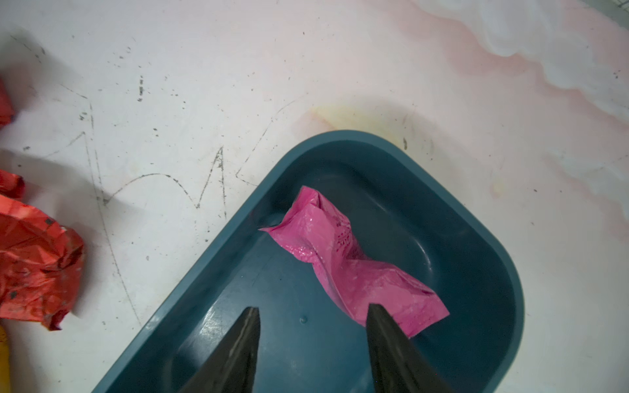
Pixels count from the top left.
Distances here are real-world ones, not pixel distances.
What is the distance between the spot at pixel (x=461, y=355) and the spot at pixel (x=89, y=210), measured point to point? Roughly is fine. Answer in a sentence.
I get 29cm.
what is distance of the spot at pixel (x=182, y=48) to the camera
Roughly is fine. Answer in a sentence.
It's about 19cm away.
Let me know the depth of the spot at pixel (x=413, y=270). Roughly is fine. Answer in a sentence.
The spot at pixel (x=413, y=270) sits about 19cm away.
